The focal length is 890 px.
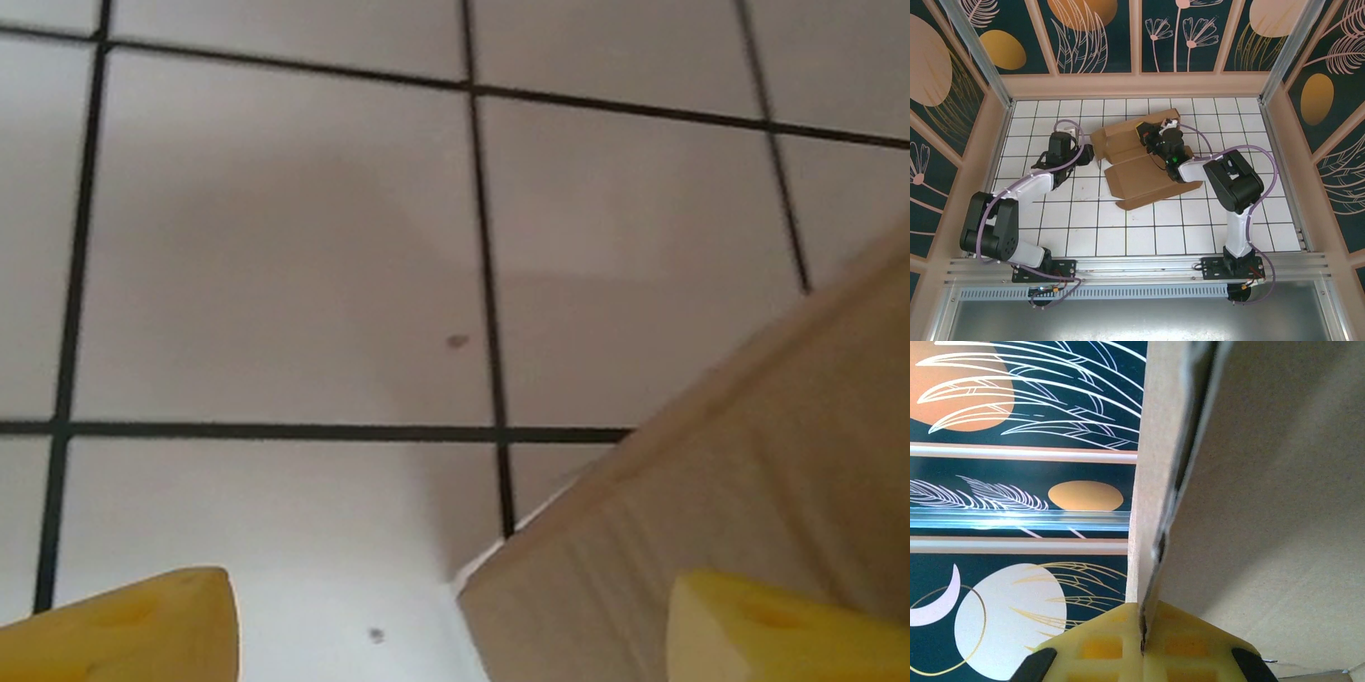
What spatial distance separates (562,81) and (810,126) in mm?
87

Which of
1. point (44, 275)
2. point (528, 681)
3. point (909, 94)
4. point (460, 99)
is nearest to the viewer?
point (528, 681)

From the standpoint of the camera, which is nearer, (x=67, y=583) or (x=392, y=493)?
(x=67, y=583)

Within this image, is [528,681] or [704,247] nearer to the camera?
[528,681]

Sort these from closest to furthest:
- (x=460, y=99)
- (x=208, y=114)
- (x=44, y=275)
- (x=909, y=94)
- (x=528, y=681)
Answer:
(x=528, y=681) < (x=44, y=275) < (x=208, y=114) < (x=460, y=99) < (x=909, y=94)

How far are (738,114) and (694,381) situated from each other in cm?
9.4

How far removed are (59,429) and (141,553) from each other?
32mm

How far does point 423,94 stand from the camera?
243mm

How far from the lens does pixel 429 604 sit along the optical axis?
19.8 cm

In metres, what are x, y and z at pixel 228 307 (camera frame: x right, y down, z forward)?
(-0.053, -0.008, 0.207)

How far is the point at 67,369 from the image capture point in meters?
0.191

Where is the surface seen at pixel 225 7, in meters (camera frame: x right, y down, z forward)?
(-0.062, -0.090, 0.233)

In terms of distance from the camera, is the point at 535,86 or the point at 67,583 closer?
the point at 67,583

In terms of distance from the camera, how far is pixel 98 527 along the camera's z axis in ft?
0.600

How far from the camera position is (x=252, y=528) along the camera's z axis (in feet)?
0.631

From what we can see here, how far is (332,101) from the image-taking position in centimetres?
23.4

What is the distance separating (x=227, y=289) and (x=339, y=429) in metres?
0.043

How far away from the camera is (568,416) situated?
224 millimetres

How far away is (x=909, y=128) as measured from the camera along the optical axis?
0.979ft

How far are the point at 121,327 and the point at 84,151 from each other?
0.151 ft

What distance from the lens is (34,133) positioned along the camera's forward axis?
206 mm

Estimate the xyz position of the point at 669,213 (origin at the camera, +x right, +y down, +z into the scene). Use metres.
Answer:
(0.062, -0.037, 0.255)

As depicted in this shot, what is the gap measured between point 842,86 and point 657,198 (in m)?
0.093
